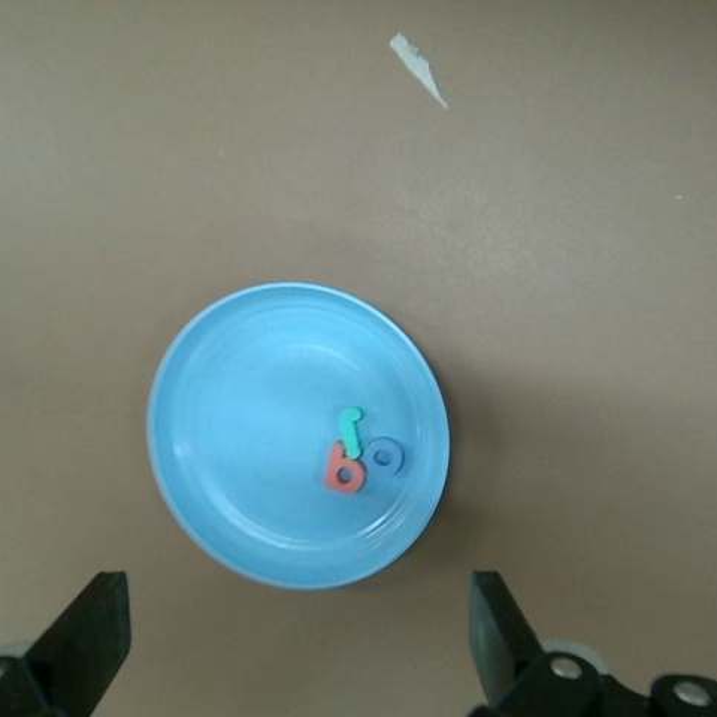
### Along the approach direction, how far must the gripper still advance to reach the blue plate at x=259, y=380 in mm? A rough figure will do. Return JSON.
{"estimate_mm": 226}

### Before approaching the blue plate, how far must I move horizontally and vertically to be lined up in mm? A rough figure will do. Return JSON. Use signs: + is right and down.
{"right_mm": -42, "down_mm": -33}

